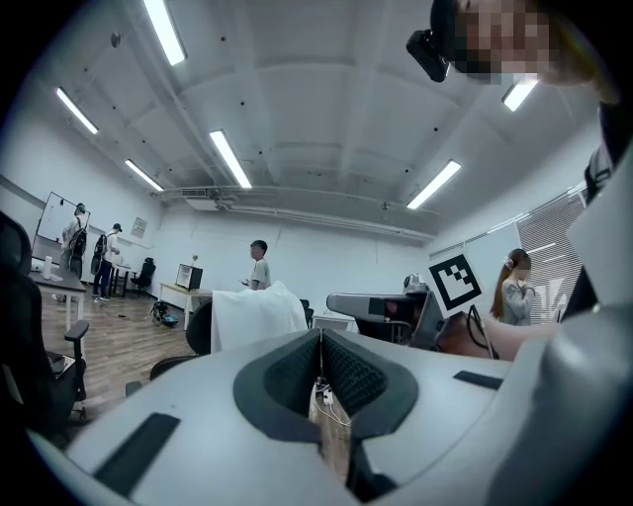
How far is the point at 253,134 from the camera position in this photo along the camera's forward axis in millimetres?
2347

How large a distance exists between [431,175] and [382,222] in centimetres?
169.2

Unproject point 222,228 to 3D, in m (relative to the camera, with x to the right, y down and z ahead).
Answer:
(-2.717, -0.744, 3.810)

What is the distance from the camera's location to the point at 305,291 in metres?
3.552

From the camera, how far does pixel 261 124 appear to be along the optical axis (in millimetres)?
2134

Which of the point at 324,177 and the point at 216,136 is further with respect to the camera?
the point at 324,177

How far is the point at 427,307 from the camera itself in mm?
148

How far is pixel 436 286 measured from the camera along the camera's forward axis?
5.99 inches

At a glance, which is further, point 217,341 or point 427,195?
point 427,195

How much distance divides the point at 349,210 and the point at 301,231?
1421 millimetres

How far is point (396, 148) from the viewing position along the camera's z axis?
234.4cm

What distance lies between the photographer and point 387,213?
3.834m

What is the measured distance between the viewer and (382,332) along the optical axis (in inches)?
7.88

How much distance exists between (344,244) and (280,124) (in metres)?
3.054

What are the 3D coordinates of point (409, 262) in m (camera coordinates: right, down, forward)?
(2.594, 0.214, 3.793)

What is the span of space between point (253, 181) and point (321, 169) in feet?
6.093

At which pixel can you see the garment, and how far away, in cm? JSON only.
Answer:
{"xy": [260, 313], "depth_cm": 32.9}

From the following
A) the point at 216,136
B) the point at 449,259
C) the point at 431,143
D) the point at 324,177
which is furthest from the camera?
the point at 324,177
